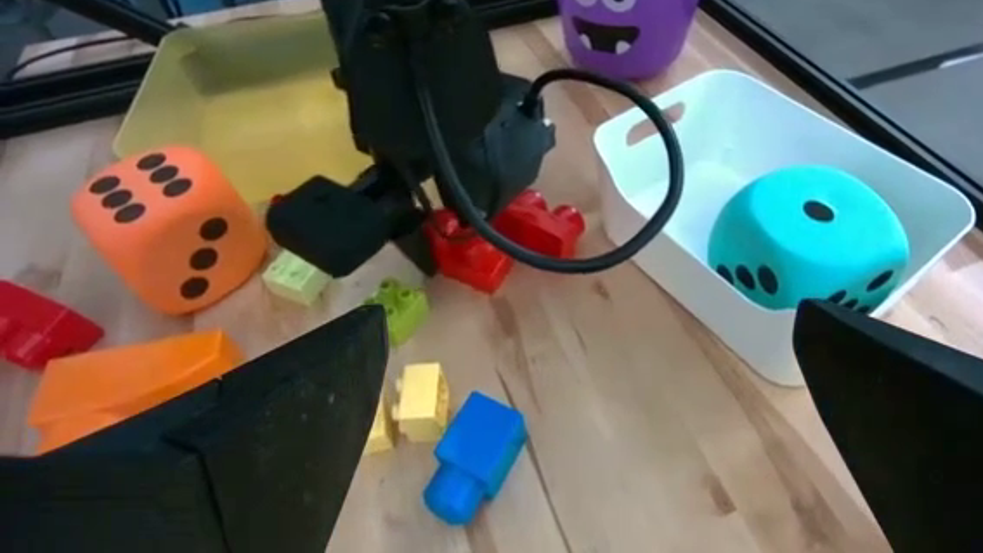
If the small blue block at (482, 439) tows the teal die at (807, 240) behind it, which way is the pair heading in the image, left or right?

left

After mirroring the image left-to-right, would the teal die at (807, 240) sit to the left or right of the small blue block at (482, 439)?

left

